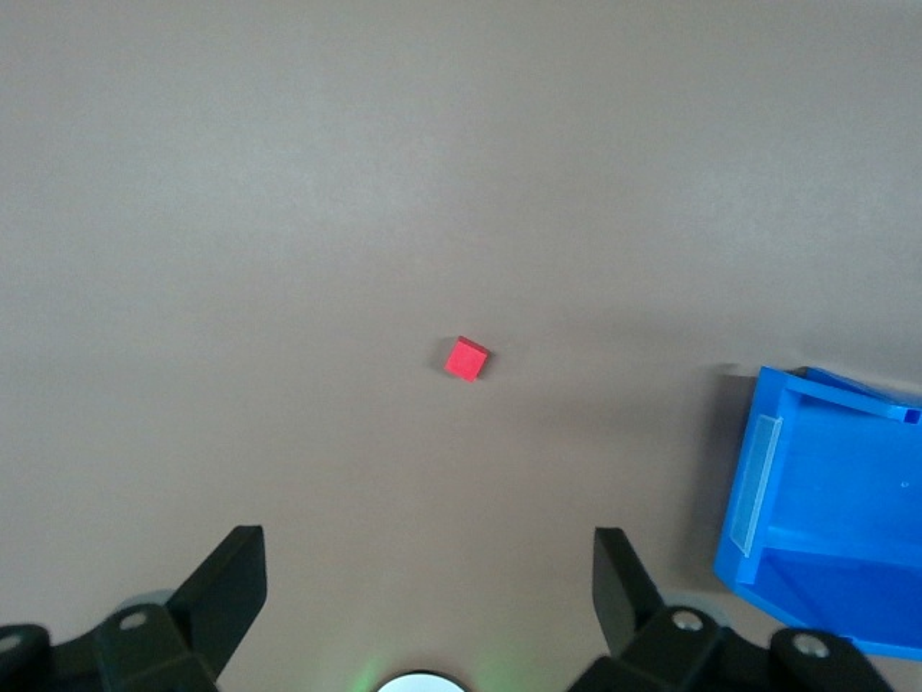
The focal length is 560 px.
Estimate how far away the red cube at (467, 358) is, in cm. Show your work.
Physical size ≈ 4.2 cm
Edges: (458, 376), (475, 343)
Size in the image = √((475 − 458)² + (376 − 343)²) = 37 px
Distance from the camera = focal length × physical size ÷ size in the image = 560 × 4.2 ÷ 37 = 63.6 cm
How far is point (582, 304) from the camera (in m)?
0.63
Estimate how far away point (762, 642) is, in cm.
70.0
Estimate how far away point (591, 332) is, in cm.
63.4
